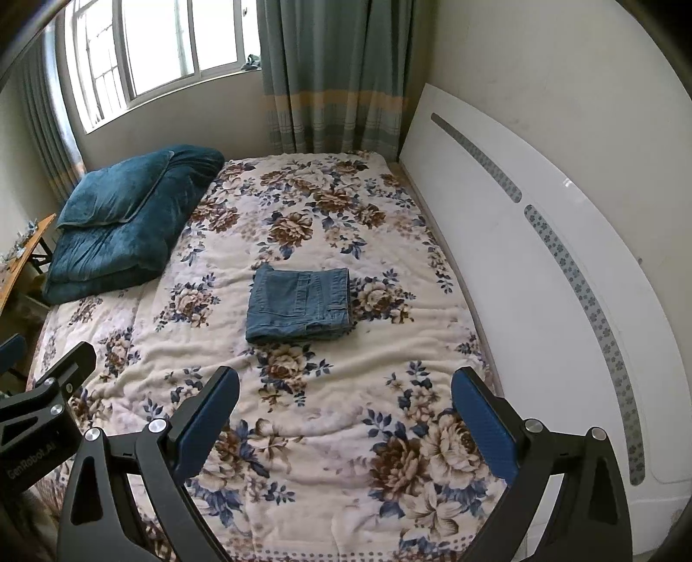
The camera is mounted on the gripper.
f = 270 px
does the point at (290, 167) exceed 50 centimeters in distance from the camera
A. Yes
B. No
A
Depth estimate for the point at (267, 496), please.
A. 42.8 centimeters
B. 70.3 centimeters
A
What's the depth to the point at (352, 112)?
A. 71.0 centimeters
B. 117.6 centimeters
B
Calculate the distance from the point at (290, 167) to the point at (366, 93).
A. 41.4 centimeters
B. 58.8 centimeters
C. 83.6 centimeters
B
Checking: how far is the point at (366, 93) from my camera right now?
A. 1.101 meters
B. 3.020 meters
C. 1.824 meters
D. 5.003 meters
A
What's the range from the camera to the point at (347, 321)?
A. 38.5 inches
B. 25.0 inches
B
